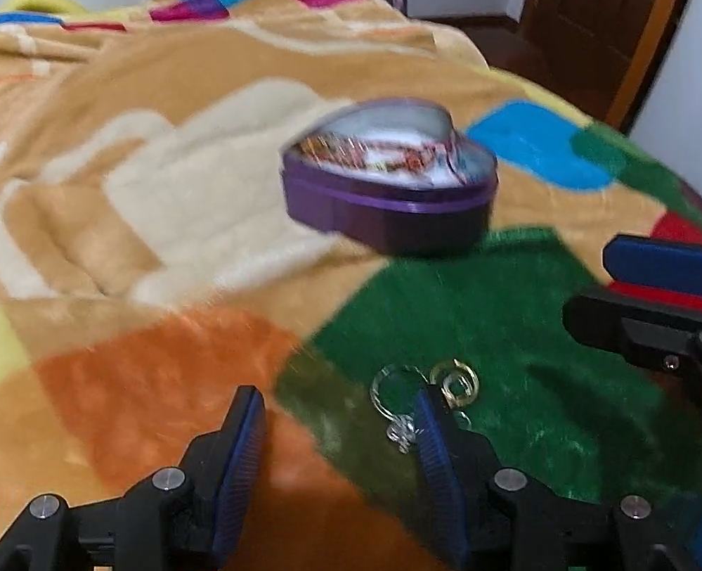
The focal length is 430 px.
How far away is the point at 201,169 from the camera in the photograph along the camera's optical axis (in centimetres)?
23.3

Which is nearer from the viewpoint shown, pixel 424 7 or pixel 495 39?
pixel 424 7

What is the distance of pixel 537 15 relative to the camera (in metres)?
1.66

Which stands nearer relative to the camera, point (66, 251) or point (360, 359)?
point (360, 359)

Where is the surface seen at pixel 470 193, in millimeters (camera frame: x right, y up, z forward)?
(51, 39, 175)

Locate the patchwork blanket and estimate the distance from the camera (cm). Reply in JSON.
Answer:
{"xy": [73, 186], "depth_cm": 21.0}

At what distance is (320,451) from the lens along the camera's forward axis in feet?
0.42

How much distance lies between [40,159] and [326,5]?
20.21 inches

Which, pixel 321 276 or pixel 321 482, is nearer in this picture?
pixel 321 482

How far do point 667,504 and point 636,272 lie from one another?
9.2 cm

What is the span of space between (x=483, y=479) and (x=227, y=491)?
0.05 metres

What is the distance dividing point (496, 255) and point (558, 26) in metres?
2.06

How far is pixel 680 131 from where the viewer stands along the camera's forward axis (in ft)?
2.84

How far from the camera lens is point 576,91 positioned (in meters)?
1.55

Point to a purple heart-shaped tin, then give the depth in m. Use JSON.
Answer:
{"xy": [391, 190], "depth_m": 0.175}

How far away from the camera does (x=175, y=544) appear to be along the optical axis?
0.06m

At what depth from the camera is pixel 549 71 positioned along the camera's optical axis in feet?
5.36

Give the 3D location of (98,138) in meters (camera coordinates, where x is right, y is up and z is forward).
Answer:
(-0.163, 0.096, 0.234)

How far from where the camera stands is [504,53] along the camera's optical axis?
1.67 m
